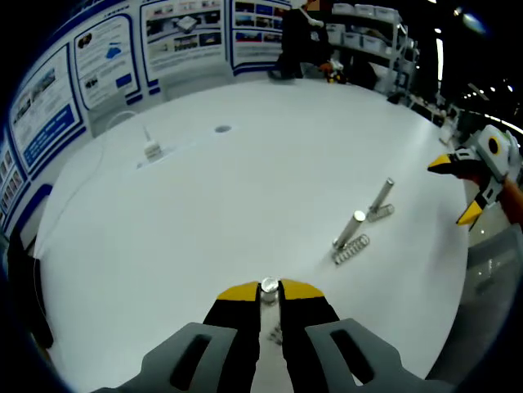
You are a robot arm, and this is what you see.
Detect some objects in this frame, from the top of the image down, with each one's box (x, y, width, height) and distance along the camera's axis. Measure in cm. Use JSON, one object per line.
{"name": "metal coil spring", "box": [367, 204, 28, 19], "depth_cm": 21.2}
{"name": "metal coil spring", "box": [333, 234, 37, 30], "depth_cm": 18.0}

